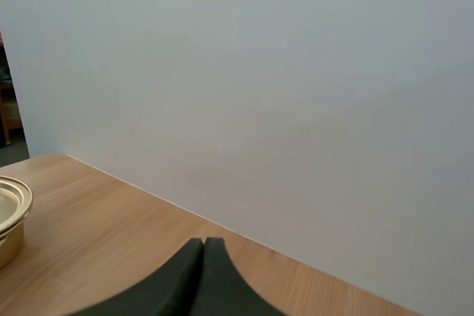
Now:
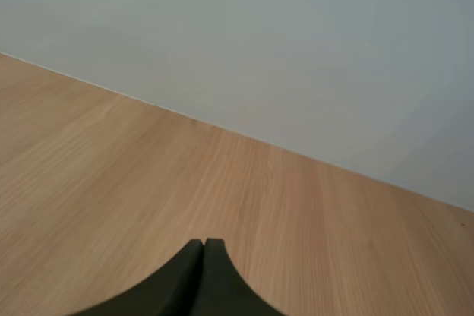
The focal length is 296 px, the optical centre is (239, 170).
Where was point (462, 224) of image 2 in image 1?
out of view
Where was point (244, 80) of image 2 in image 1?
[322, 220]
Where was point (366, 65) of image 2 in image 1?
[457, 221]
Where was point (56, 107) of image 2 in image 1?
[157, 238]
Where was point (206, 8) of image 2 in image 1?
[286, 160]
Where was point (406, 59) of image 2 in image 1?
out of view
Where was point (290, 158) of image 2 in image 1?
[371, 303]
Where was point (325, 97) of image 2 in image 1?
[409, 245]
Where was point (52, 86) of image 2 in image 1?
[157, 214]
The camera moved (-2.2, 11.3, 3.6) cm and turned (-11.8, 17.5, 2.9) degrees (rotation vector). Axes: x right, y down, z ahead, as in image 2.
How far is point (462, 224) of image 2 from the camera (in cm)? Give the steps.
Match in image 1: out of view, so can't triangulate
Depth ≈ 45.6 cm
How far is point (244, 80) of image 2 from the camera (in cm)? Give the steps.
Match in image 1: (322, 220)
Lens distortion: small
Without the rotation = (322, 220) rotated by (11.8, -17.5, -2.9) degrees = (230, 156)
Parallax in y = 156 - 80 = 76 px
Pixels from centre = 156 - 170 = -14 px
Depth = (focal length × move down - pixels from centre × move ahead) / parallax = (296 × 11.3 - (-14) × 3.6) / 76 = (3344.8 - (-50.4)) / 76 = 3395.2 / 76 = 44.7 cm
